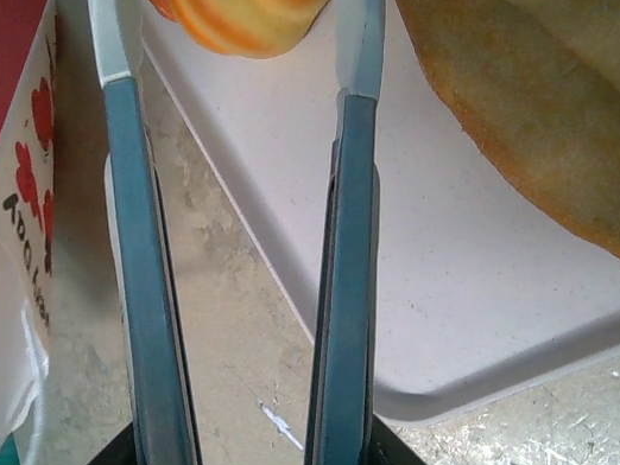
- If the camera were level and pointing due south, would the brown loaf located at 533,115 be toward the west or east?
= west
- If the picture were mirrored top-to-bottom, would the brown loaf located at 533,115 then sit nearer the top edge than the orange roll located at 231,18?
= yes
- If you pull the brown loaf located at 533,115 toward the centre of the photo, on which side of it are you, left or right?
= left
